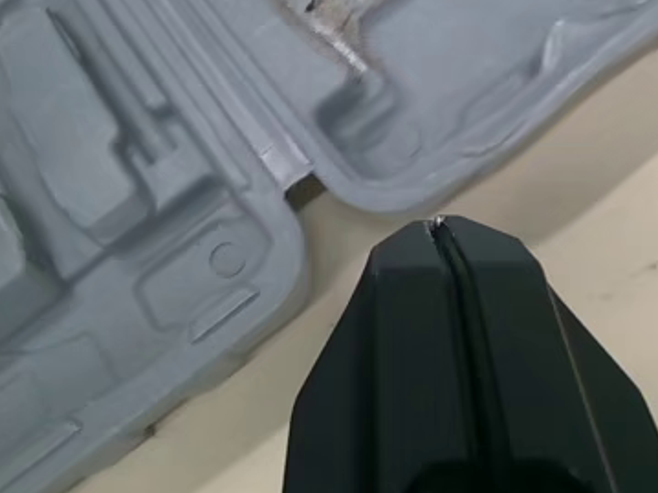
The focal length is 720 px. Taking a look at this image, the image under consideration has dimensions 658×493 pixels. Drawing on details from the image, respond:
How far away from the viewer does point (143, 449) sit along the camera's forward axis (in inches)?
6.16

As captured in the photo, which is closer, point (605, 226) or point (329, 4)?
point (605, 226)

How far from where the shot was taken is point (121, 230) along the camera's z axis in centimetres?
15.8

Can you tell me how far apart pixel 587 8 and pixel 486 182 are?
45 mm

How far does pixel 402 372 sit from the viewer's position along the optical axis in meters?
0.065

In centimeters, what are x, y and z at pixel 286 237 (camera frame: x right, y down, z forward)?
(-0.8, -0.2, 14.3)

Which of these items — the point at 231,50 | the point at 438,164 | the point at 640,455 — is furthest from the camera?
the point at 231,50

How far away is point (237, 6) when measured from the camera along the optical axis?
16.5 cm

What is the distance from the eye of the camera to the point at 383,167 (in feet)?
0.498

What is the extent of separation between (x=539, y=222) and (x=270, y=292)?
0.058 metres

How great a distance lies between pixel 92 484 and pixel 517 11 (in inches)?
5.35

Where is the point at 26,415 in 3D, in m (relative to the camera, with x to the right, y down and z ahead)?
(-0.062, 0.034, 0.156)

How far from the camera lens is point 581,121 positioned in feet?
0.505

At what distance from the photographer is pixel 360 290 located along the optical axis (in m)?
0.080

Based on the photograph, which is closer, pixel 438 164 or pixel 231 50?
pixel 438 164

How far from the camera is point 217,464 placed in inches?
5.95

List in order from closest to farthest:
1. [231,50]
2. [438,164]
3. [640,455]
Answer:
1. [640,455]
2. [438,164]
3. [231,50]

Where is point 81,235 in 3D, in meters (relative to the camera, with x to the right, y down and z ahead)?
(-0.054, -0.003, 0.163)

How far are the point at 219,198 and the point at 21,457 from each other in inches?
2.41

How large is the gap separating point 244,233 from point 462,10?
7.0 centimetres

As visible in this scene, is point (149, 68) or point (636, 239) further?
point (149, 68)

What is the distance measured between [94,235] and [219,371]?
41mm

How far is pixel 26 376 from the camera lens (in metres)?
0.159
